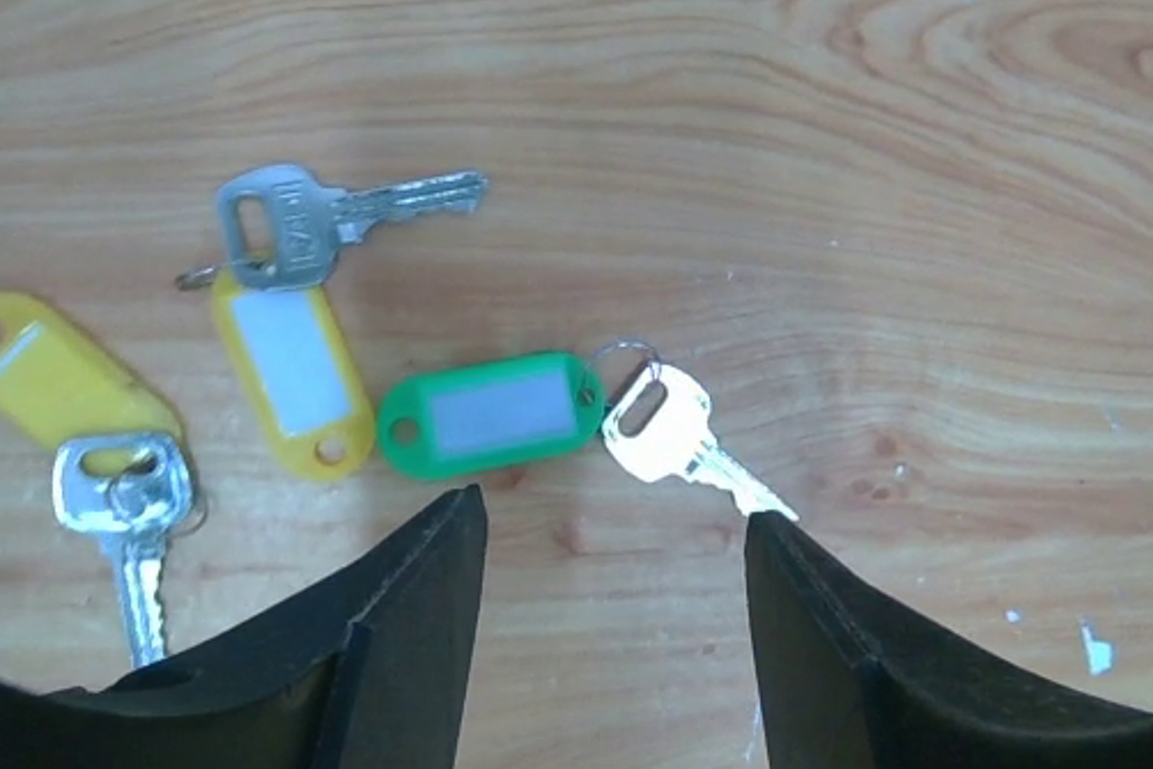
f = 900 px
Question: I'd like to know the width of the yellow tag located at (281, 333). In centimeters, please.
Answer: 2.2 centimeters

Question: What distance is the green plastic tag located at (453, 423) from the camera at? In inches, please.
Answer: 7.5 inches

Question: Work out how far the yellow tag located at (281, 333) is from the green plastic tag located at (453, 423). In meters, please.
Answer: 0.039 meters

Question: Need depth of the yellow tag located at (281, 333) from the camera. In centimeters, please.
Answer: 18.2 centimeters

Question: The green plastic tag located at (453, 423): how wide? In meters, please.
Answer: 0.022 meters

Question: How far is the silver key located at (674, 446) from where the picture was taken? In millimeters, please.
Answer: 203 millimeters

